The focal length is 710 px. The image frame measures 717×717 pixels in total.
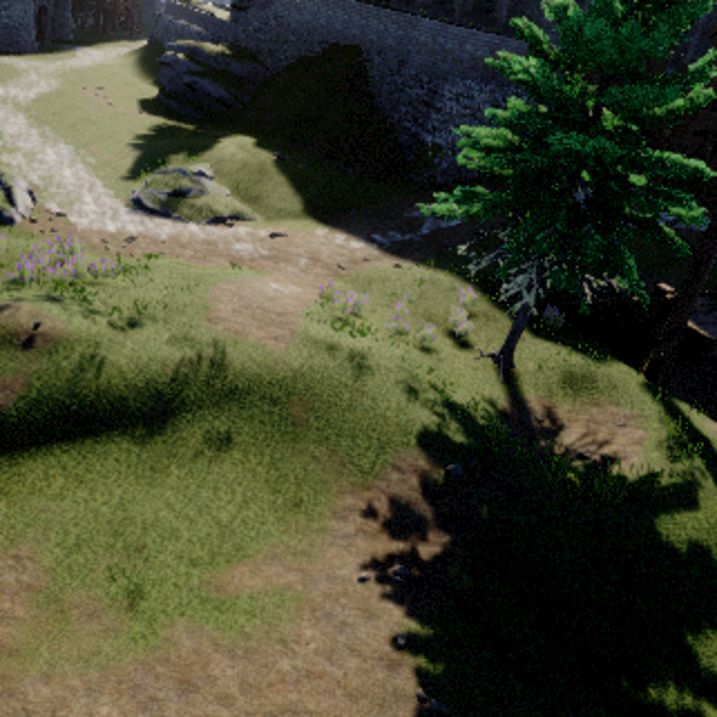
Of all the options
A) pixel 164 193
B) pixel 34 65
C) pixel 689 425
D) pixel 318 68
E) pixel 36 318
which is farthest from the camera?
pixel 34 65

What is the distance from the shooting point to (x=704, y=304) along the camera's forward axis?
1995cm

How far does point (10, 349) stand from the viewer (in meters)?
12.6

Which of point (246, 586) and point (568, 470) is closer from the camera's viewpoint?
point (246, 586)

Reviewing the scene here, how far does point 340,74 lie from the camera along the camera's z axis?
33.5m

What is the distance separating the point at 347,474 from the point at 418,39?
23.2 meters

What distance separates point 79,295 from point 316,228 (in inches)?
468

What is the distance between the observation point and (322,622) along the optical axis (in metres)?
10.4

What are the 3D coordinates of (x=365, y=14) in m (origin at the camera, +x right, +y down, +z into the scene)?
(0.28, -16.59, 32.53)

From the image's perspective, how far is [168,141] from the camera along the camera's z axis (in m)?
31.5

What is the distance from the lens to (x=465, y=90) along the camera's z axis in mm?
27816

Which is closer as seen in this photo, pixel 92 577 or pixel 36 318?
pixel 92 577

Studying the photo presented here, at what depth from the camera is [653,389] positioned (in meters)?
17.3

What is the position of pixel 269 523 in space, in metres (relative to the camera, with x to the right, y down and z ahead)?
(-1.51, 2.62, 12.09)

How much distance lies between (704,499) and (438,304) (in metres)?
8.42

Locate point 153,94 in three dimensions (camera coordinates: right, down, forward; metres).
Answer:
(-12.80, -16.43, 41.85)

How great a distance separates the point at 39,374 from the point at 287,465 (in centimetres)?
472

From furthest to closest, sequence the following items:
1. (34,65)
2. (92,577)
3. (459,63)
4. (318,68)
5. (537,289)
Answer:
1. (34,65)
2. (318,68)
3. (459,63)
4. (537,289)
5. (92,577)

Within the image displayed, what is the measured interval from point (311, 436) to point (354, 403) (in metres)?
1.21

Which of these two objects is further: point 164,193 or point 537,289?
point 164,193

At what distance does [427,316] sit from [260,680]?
11.8 meters

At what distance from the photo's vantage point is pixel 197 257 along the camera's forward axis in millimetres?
21171

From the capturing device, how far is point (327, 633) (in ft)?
33.7
